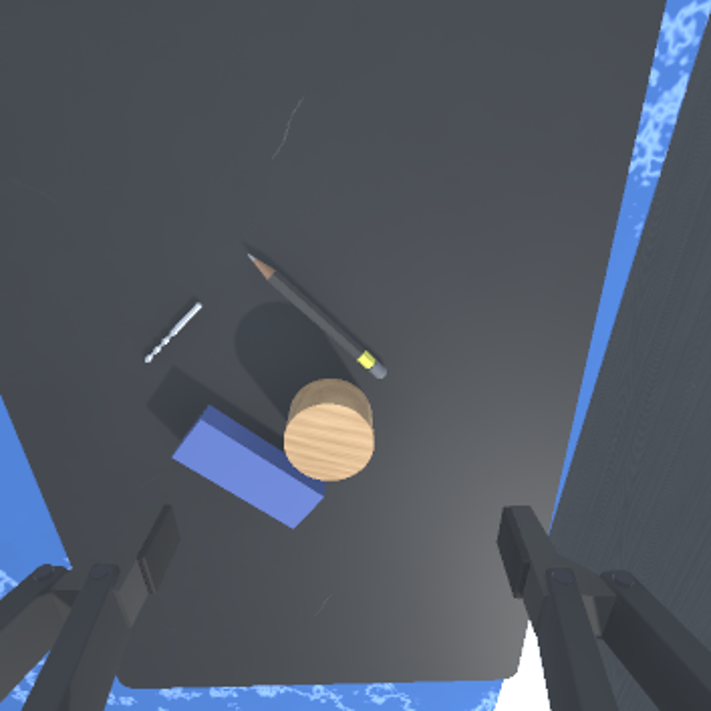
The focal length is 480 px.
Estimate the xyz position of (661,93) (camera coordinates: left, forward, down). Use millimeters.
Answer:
(-141, 239, -117)

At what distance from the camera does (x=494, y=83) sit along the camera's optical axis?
23.5 centimetres

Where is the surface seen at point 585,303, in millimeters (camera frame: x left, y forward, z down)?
(-127, 272, -26)

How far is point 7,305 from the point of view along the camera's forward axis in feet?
0.880

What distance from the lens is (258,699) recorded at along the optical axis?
403 millimetres

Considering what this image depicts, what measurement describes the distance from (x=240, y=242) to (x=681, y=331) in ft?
2.365

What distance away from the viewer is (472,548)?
33.7 cm

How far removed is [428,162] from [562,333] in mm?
120

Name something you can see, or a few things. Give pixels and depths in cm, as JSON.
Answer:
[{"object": "cylinder", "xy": [329, 430], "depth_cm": 26.2}, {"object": "pencil", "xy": [321, 319], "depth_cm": 26.6}, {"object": "block", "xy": [248, 468], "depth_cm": 28.7}]

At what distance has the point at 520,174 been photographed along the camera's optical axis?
24.9 cm

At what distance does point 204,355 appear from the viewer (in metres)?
0.280

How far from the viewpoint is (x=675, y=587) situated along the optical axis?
0.677 metres

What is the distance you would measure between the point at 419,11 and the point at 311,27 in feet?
0.153

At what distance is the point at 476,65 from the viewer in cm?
23.3
